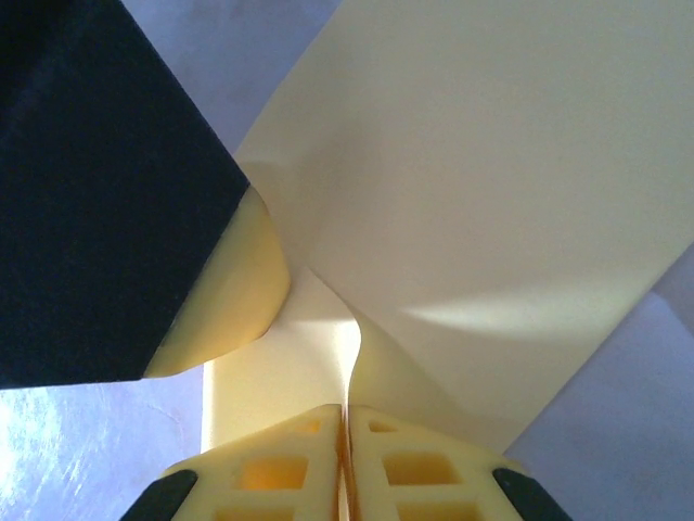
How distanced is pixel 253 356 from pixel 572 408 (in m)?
0.072

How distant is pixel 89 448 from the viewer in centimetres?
12.2

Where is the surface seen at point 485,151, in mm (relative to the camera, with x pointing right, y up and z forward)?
(31, 26, 96)

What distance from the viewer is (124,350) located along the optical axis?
65 mm

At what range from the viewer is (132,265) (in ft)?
0.204

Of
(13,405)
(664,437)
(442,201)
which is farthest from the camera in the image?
(13,405)

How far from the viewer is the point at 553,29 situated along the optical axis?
3.72 inches

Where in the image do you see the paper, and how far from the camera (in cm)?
(488, 197), 9.3 cm

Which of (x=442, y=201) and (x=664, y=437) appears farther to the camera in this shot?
(x=442, y=201)

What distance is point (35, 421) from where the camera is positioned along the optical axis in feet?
0.431

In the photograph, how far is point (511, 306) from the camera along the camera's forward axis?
0.289 feet

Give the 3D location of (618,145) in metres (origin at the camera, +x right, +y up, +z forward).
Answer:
(0.055, 0.024, 0.086)

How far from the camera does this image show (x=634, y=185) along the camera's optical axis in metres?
0.084

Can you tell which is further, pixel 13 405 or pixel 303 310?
pixel 13 405

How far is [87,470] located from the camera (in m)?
0.121

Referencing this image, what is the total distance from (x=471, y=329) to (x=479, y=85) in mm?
56

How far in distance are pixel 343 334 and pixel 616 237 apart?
6.1 centimetres

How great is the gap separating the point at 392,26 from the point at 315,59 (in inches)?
0.87
